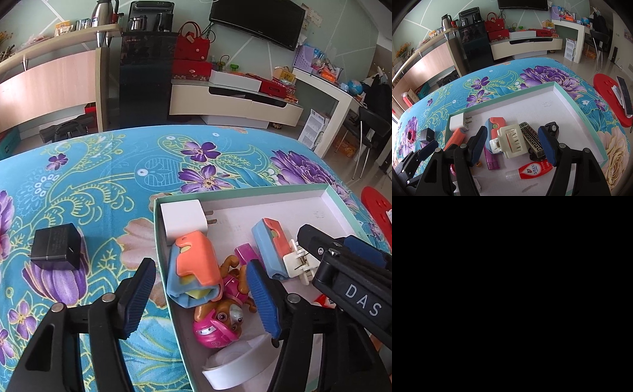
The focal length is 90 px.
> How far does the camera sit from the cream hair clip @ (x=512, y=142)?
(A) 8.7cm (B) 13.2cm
B
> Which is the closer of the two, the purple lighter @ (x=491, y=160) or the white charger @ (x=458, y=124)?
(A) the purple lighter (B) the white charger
A
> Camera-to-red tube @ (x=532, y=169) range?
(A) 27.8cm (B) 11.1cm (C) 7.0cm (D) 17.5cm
B
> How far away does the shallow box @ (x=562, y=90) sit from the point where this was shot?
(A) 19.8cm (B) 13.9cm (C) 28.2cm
A
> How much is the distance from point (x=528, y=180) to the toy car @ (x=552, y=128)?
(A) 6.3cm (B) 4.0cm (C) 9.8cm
C
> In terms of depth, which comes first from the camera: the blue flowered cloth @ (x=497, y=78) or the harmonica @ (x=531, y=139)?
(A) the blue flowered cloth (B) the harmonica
B
